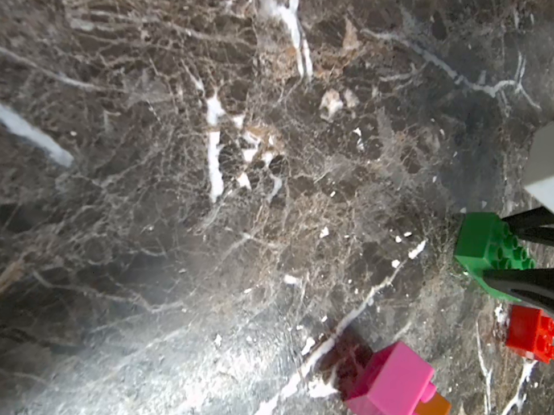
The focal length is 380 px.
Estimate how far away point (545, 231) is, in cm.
24.6
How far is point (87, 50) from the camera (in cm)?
12.6
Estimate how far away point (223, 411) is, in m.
0.157
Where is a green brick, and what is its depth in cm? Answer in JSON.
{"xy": [489, 248], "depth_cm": 24.2}
